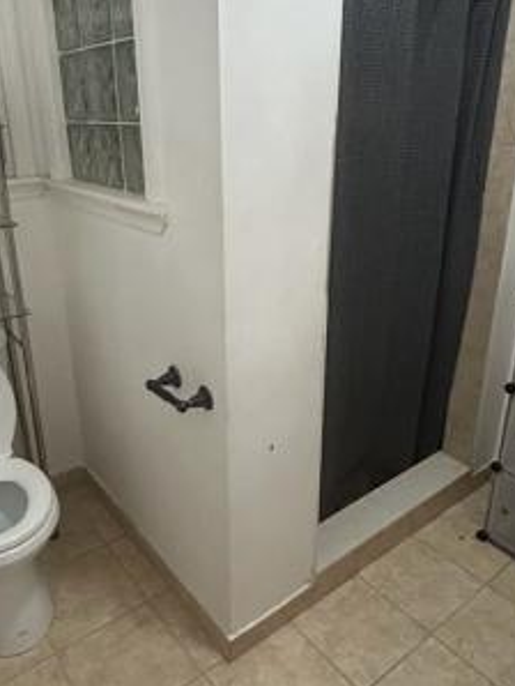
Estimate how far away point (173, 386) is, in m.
1.37
